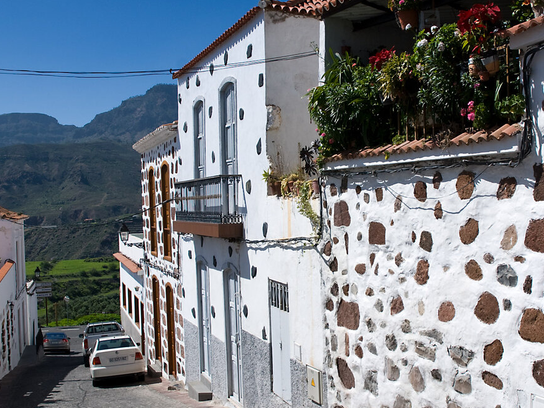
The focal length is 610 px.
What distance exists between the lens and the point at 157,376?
17172 millimetres

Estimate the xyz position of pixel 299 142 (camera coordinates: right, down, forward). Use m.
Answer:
(0.41, -0.91, 9.07)

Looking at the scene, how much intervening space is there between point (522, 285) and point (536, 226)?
1.54 ft

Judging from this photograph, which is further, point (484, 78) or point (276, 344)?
point (276, 344)

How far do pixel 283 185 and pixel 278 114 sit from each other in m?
1.13

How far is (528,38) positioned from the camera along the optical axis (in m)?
4.42

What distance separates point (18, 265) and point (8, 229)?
11.4 ft

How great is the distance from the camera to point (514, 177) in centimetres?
456

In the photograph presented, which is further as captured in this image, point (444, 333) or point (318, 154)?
point (318, 154)

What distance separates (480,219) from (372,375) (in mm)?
2296

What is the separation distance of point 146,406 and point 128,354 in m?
4.10

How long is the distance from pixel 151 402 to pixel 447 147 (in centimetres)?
928

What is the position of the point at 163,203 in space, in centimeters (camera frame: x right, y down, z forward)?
(-260, -2, 1500)

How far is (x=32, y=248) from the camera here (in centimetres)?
7858

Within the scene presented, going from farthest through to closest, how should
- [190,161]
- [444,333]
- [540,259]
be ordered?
[190,161] → [444,333] → [540,259]

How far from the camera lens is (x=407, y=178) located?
579cm

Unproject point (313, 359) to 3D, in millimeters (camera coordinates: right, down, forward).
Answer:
(506, 1912, 7450)

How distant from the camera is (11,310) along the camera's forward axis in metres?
22.1

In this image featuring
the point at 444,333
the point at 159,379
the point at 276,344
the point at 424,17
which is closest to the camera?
the point at 444,333

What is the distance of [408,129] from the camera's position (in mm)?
5994

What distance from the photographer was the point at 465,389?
5016 millimetres

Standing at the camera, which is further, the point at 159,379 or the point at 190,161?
the point at 159,379

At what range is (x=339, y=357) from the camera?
689 cm
